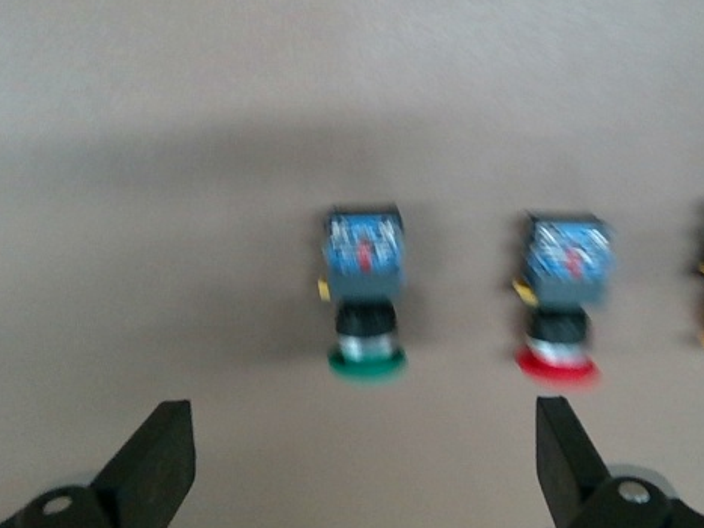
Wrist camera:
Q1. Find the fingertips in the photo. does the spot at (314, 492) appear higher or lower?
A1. Lower

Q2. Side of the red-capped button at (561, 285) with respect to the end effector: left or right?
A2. Right

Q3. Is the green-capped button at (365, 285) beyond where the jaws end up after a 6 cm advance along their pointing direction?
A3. Yes

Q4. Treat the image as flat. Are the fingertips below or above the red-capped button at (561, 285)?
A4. Below

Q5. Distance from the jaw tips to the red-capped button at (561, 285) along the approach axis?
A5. 9.6 cm

